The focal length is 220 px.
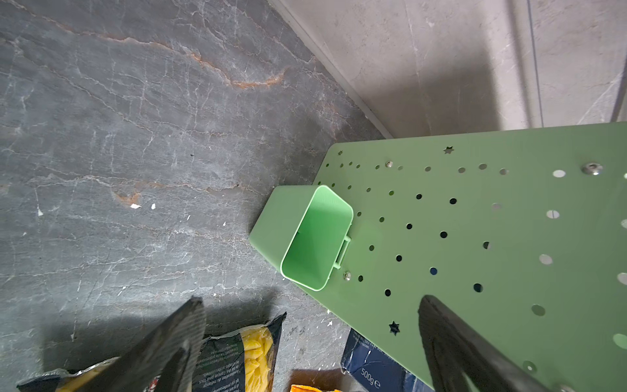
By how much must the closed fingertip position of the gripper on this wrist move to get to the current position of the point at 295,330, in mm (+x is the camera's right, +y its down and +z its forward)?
(-27, 161, 250)

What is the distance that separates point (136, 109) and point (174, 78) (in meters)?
0.05

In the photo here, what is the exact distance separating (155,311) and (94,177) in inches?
5.32

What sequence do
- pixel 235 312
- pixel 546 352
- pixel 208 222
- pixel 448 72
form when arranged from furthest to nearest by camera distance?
pixel 448 72 → pixel 235 312 → pixel 208 222 → pixel 546 352

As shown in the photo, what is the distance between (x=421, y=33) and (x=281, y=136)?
216 millimetres

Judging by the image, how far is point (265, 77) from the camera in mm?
282

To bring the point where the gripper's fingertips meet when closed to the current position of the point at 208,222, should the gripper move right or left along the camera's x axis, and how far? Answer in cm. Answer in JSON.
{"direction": "left", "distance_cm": 11.9}

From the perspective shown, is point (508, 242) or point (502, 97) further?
point (502, 97)

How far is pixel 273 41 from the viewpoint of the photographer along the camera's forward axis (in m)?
0.28

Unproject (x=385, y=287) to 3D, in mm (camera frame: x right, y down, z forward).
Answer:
(65, 85, 197)

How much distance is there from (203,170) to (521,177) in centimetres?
29.2

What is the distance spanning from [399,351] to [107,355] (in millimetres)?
262

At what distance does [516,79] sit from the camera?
0.28m

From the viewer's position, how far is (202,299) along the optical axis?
0.831 ft

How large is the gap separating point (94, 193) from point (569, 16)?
0.47 m

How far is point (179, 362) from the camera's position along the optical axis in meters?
0.08

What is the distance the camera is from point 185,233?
0.24m

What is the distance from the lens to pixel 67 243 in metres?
0.18

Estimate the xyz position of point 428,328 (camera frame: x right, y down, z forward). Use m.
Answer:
(0.047, 0.054, 0.088)

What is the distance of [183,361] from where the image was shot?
0.08 meters

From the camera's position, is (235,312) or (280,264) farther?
(235,312)

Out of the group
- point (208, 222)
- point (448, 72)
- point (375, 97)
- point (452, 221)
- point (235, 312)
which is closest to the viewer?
point (452, 221)

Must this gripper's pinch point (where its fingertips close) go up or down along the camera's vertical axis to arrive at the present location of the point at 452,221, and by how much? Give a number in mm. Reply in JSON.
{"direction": "up", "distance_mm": 23}

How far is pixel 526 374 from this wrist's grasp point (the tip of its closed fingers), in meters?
0.07

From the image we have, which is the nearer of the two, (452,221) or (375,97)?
(452,221)

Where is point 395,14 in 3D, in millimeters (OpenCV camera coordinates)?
(100, -196, 268)

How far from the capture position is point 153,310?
22.5cm
